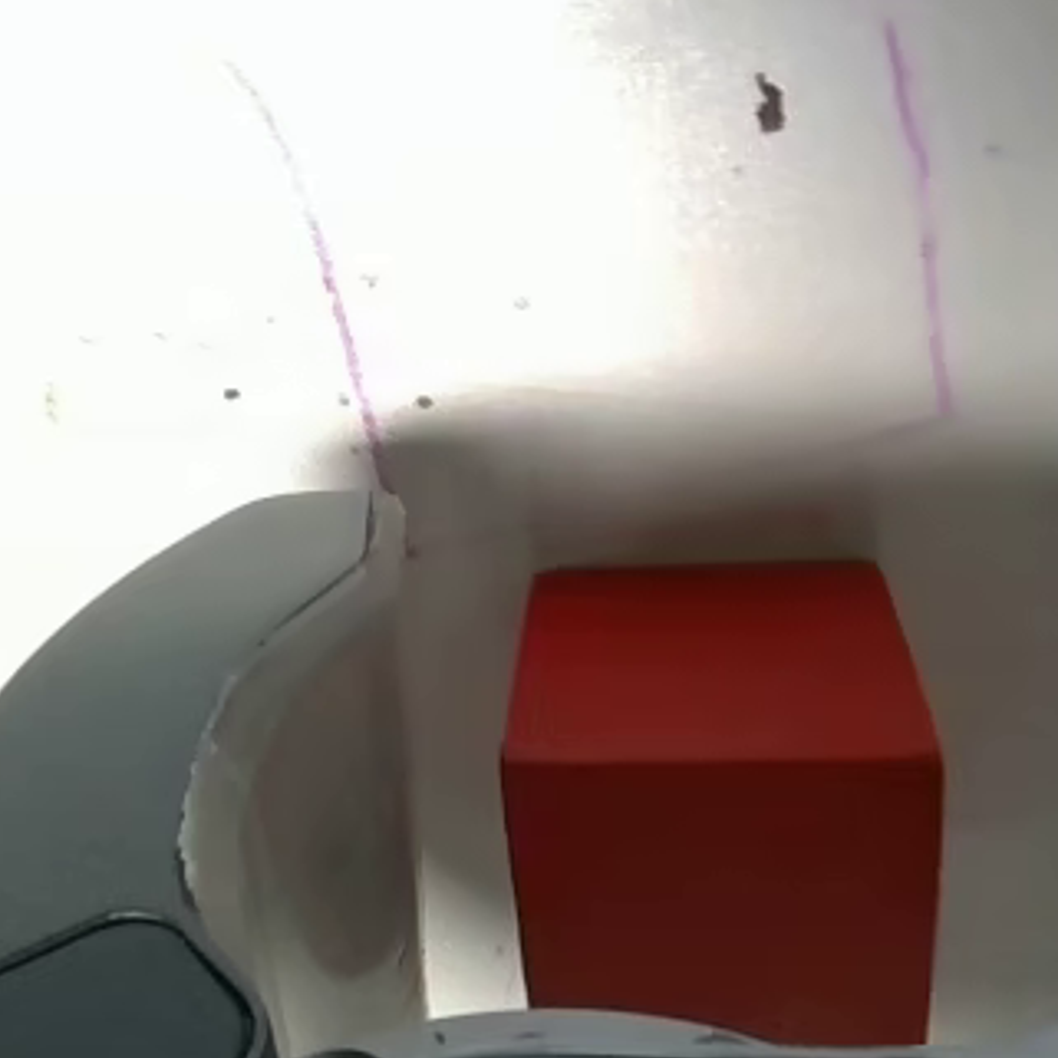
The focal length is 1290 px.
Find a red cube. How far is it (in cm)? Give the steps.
Position in the image: (720, 739)
Edge pixels: (505, 804), (940, 804)
Size in pixels = 940 - 505 = 435 px
True size ~ 4.0 cm
Depth = focal length * true size / size in pixels = 1290 * 4.0 / 435 = 11.9 cm
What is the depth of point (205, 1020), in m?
0.068
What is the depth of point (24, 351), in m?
0.155
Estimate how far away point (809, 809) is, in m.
0.120
